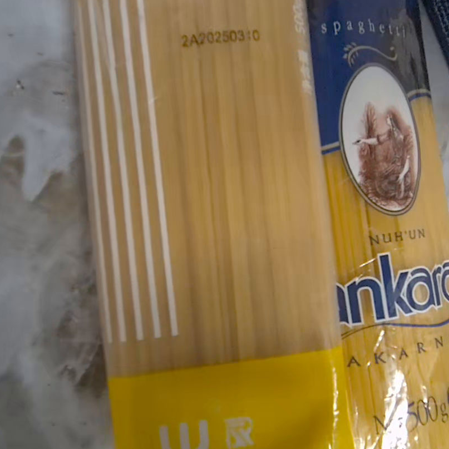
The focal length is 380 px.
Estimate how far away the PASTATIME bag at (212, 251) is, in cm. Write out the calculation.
Physical size ≈ 8.1 cm
Endpoints: (96, 264), (332, 238)
Apparent size = sqrt((332 - 96)^2 + (264 - 238)^2) = 237 px
Distance from the camera = focal length * physical size / apparent size = 380 * 8.1 / 237 = 13.0 cm
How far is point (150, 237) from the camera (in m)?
0.122
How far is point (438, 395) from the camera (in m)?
0.151
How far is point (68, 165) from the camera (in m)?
0.138
